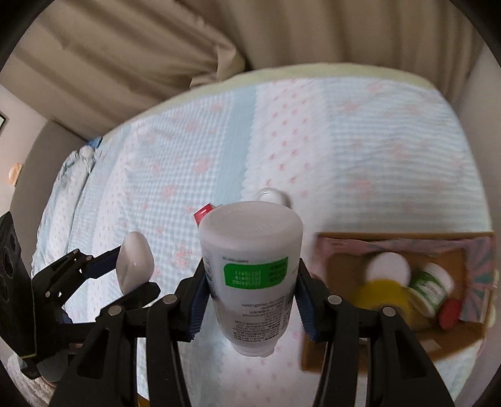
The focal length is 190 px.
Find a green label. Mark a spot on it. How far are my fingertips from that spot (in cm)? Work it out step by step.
Where the fingertips would meet: at (252, 264), depth ≈ 12.9 cm
Green label: at (239, 276), depth ≈ 7.7 cm
Forward = object depth - fingertip depth = 7.7 - 12.9 = -5.2 cm
Right of the fingertips ≈ -0.6 cm
Down from the fingertips ≈ -1.0 cm
Straight-line distance = √(forward² + right² + down²) = √((-5.2)² + (-0.6)² + (-1.0)²) = 5.3 cm
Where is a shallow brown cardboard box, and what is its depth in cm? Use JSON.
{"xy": [345, 269], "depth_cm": 24.1}
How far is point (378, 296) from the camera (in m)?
0.172
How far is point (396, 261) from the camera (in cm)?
18.9
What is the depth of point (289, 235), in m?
0.077
